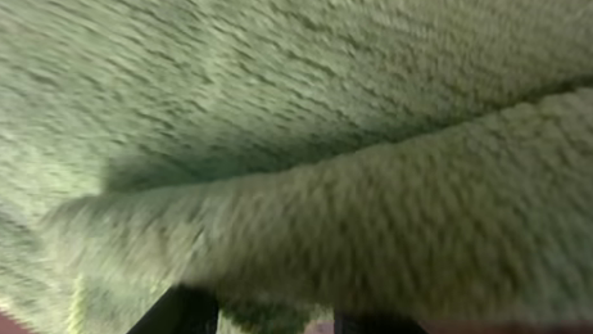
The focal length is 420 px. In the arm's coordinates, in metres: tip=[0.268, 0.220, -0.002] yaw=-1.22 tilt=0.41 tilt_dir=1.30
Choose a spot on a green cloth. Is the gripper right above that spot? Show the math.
Green cloth: pixel (348, 100)
Where the gripper would land: (268, 291)
Offset right in the picture ≈ 0.015 m
Offset up in the picture ≈ 0.044 m
Picture right, in the arm's axes = (cos(yaw), sin(yaw)) = (cos(-1.22), sin(-1.22)) = (0.344, -0.939)
Picture up, in the arm's axes = (-sin(yaw), cos(yaw)) = (0.939, 0.344)
Move = offset right * picture right + offset up * picture up = 0.015 * (0.344, -0.939) + 0.044 * (0.939, 0.344) = (0.046, 0.001) m
New position = tip + move = (0.268, 0.220) + (0.046, 0.001) = (0.314, 0.221) m
Length of the move = sqrt(0.046^2 + 0.001^2) = 0.046 m
Lined up (within 0.02 m)? 0.046 >= 0.02, so no
